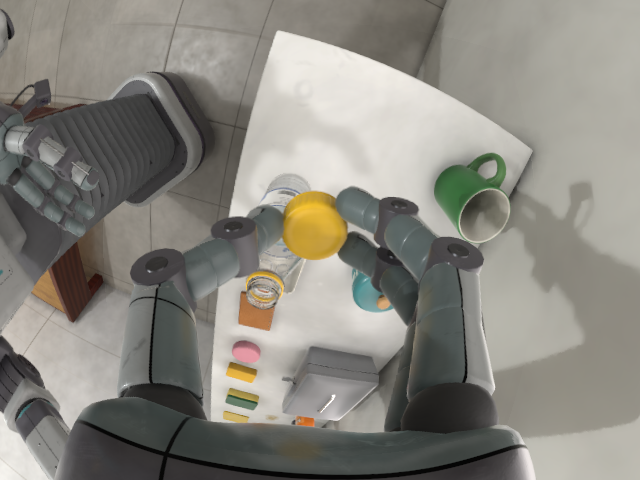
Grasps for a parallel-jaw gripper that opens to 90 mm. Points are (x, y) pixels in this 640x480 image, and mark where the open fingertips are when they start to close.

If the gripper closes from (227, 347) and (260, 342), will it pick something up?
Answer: Yes

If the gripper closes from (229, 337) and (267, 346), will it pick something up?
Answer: No

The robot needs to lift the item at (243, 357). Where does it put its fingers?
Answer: [[228, 343], [265, 353]]

